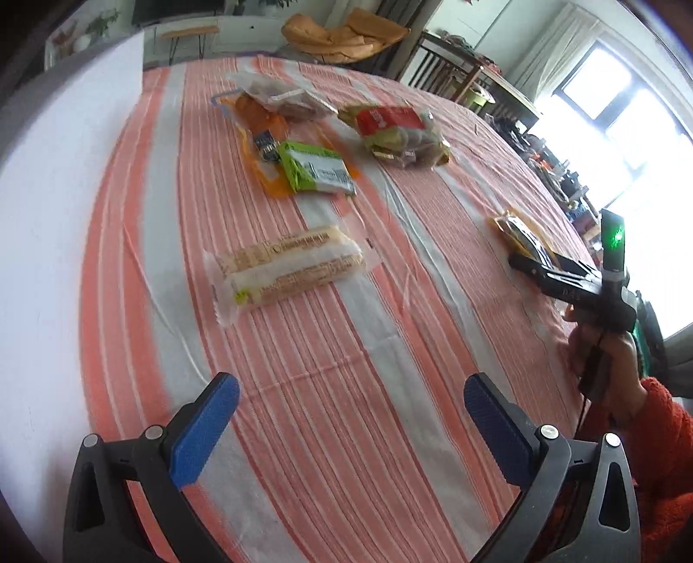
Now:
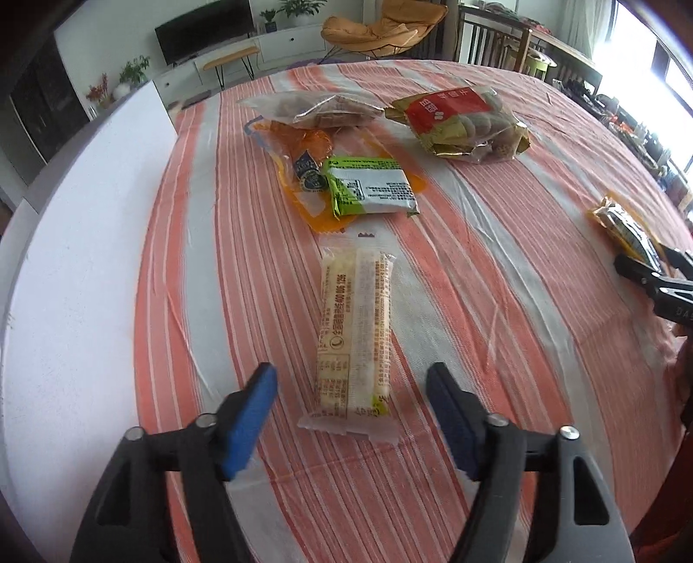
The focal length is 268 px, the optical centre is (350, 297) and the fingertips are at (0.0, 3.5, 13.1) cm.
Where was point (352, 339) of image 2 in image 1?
[297, 277]
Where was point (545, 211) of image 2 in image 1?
[452, 212]
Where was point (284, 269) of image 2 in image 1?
[240, 219]
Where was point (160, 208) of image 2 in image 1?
[120, 153]
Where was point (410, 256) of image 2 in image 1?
[344, 224]
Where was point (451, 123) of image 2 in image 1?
[391, 131]
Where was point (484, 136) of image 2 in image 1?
[414, 146]
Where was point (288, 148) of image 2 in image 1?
[249, 124]
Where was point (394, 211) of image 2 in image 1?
[335, 191]
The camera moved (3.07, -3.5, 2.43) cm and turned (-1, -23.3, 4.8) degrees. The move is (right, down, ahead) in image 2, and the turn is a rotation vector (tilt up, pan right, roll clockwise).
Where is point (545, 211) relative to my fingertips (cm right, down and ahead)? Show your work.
In image 1: (452, 212)
Lens distortion: too large to triangulate
Depth ≈ 16.5 cm
Right of the camera ≈ 15.8 cm
Down from the camera ≈ -7.0 cm
Offset = (right, down, depth) - fingertips = (15.8, -7.0, 16.5) - (0.0, 3.5, 13.1) = (15.8, -10.5, 3.4) cm
Between the fingers? no
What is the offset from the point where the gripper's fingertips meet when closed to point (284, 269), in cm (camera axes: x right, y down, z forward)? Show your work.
In image 1: (240, 219)
Lens distortion: too large to triangulate
Depth ≈ 14.9 cm
Right of the camera = (x - centre x) * depth / focal length = (284 - 350) * 14.9 / 268 = -3.7 cm
Down from the camera = (y - centre y) * depth / focal length = (269 - 297) * 14.9 / 268 = -1.6 cm
Offset = (right, down, depth) - fingertips = (-3.7, -1.6, 14.9) - (0.0, 3.5, 13.1) = (-3.7, -5.1, 1.8) cm
Between the fingers? no
